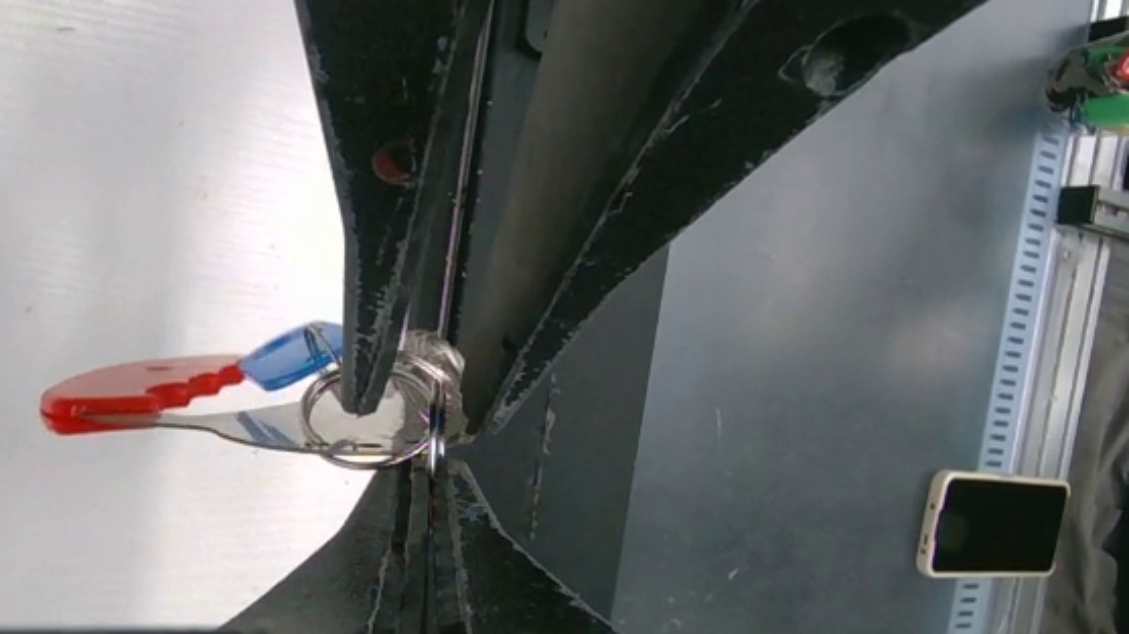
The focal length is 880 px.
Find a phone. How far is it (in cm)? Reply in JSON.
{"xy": [994, 515], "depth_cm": 67.0}
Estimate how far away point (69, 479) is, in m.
0.38
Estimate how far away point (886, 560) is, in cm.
63.4
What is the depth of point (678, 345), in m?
0.52
